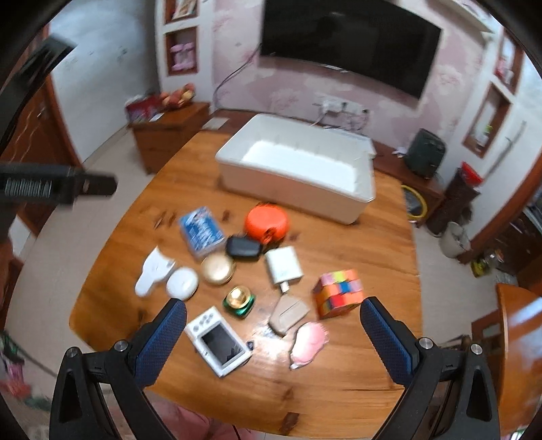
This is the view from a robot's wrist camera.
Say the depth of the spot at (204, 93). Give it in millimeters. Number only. 1166
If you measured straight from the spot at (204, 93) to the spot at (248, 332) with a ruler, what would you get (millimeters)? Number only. 1540
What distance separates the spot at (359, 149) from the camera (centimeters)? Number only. 47.8
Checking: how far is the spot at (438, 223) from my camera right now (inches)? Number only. 47.8
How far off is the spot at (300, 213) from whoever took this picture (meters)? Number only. 0.417
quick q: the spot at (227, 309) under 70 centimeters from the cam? Yes
